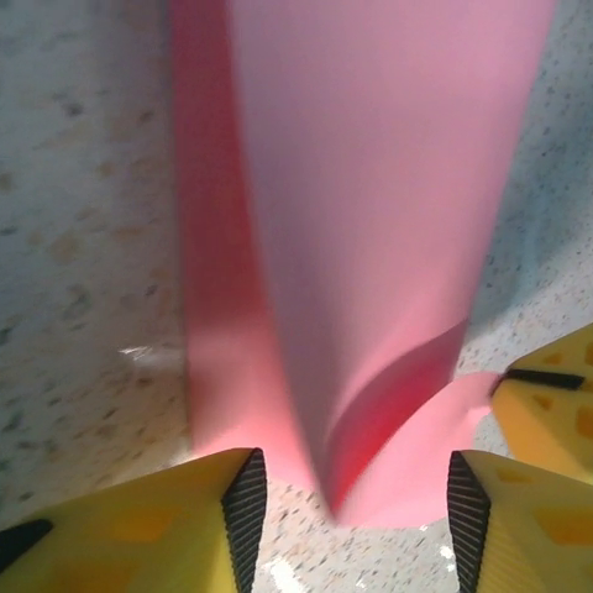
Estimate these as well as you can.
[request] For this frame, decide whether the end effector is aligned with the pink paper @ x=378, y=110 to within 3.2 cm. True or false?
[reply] false
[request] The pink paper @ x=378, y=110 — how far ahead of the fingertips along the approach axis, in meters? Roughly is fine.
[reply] 0.04 m
